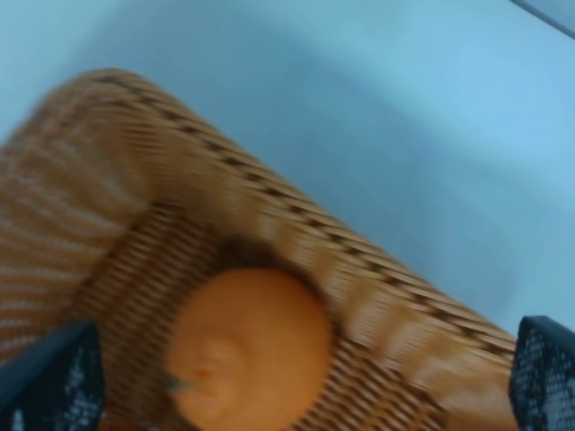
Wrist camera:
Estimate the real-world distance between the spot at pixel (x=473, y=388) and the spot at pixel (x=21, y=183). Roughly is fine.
approx. 23 cm
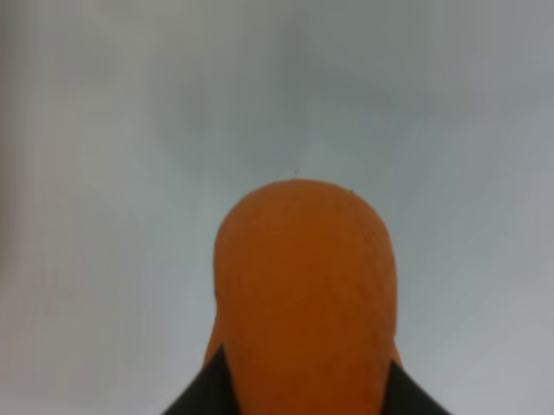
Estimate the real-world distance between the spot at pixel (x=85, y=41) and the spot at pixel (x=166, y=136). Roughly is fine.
approx. 5 cm
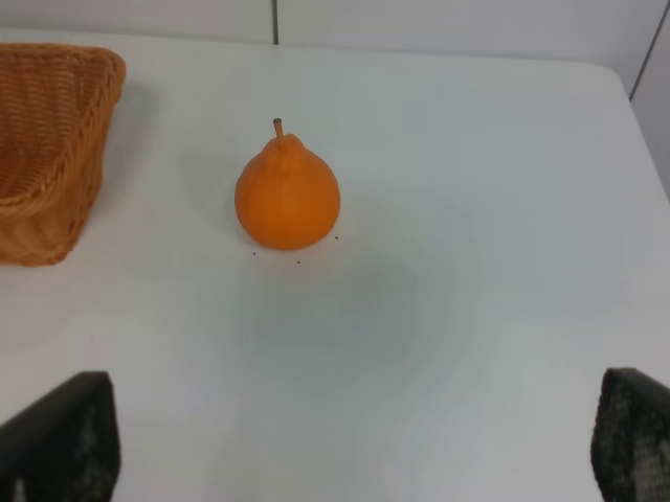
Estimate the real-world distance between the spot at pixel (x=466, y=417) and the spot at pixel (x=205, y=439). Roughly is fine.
approx. 16 cm
